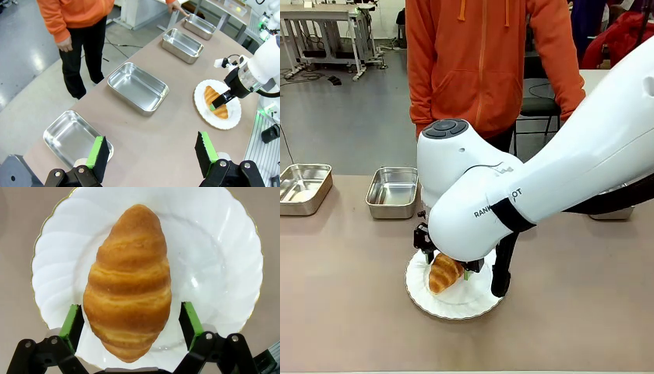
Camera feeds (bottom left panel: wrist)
A straight line from the bread at pixel (128, 280) to the white plate at pixel (221, 235) would be 9 cm long.
The span of the bread at pixel (128, 280) from edge to edge is 6 cm.
